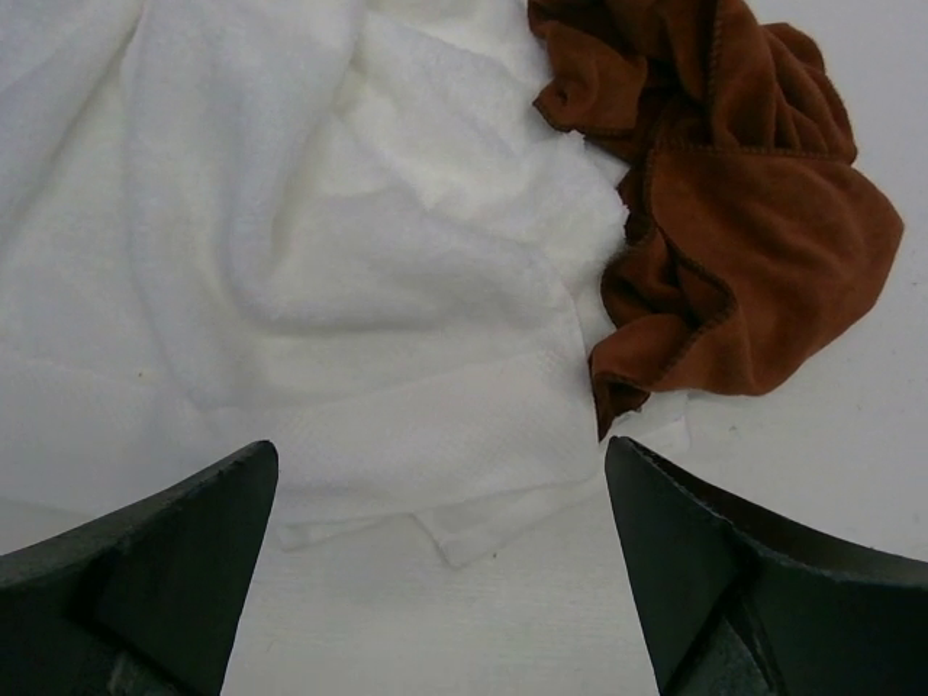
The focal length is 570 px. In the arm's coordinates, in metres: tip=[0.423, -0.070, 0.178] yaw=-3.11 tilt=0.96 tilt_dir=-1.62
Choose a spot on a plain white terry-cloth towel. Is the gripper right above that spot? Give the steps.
Plain white terry-cloth towel: pixel (297, 224)
Going straight down, the gripper lands at: (421, 432)
Gap right in the image ~ -0.069 m
Gap up in the image ~ 0.113 m
Image right, in the arm's axes = (cos(yaw), sin(yaw)) = (cos(-3.11), sin(-3.11)) = (-1.000, -0.032)
Image up, in the arm's axes = (-sin(yaw), cos(yaw)) = (0.032, -1.000)
Move = gap right * image right + gap up * image up = -0.069 * (-1.000, -0.032) + 0.113 * (0.032, -1.000) = (0.073, -0.111) m
Target = tip + move = (0.423, -0.070) + (0.073, -0.111) = (0.496, -0.181) m
Length of the move = sqrt(0.073**2 + (-0.111)**2) = 0.133 m
Lined up (within 0.02 m)? 0.133 >= 0.02, so no
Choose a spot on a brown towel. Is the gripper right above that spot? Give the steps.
Brown towel: pixel (759, 253)
Going straight down, the gripper lands at: (421, 432)
Gap right in the image ~ 0.188 m
Gap up in the image ~ 0.100 m
Image right, in the arm's axes = (cos(yaw), sin(yaw)) = (cos(-3.11), sin(-3.11)) = (-1.000, -0.032)
Image up, in the arm's axes = (-sin(yaw), cos(yaw)) = (0.032, -1.000)
Move = gap right * image right + gap up * image up = 0.188 * (-1.000, -0.032) + 0.100 * (0.032, -1.000) = (-0.185, -0.106) m
Target = tip + move = (0.423, -0.070) + (-0.185, -0.106) = (0.238, -0.176) m
Length of the move = sqrt((-0.185)**2 + (-0.106)**2) = 0.213 m
Lined up (within 0.02 m)? 0.213 >= 0.02, so no
